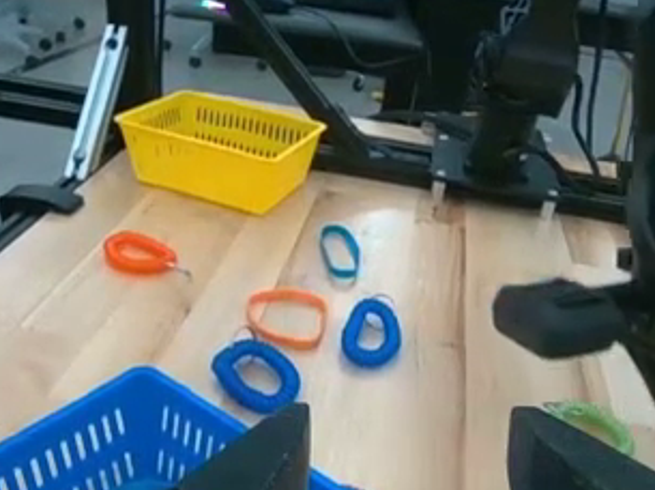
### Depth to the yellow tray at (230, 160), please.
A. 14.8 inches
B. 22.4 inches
B

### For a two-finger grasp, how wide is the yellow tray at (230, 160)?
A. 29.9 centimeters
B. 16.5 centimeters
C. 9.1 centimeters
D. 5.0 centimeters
B

